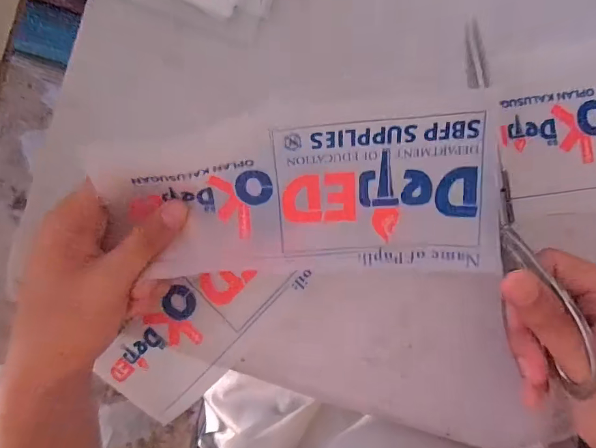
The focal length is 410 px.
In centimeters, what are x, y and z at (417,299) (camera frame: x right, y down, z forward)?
(8.3, 5.2, 28.0)

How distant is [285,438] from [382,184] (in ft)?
0.708

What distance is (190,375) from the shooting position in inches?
11.69

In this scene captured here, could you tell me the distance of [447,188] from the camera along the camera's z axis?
10.31 inches

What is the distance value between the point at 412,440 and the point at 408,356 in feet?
0.270

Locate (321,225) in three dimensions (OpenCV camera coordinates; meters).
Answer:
(0.016, 0.001, 0.273)

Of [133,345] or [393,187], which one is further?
[133,345]

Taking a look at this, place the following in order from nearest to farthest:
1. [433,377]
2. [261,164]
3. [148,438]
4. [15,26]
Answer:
[261,164] < [433,377] < [15,26] < [148,438]

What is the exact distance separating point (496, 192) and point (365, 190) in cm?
8.0

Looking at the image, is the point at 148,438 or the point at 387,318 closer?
the point at 387,318

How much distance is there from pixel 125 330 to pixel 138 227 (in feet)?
0.295

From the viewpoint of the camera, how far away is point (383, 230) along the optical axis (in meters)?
0.273

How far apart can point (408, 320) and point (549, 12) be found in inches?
9.47

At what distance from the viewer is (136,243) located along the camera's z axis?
25.3cm

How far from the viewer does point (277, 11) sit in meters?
0.289

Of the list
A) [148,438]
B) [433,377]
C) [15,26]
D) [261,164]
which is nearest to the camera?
[261,164]

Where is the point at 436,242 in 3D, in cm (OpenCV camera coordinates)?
(9.2, 1.2, 27.0)

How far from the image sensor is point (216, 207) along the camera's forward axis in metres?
0.269

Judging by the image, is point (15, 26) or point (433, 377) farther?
point (15, 26)

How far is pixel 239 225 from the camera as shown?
27.3 cm

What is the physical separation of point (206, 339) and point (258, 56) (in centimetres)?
20.6

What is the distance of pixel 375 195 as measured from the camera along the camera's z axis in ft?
0.877

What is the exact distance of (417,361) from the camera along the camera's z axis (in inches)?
11.26
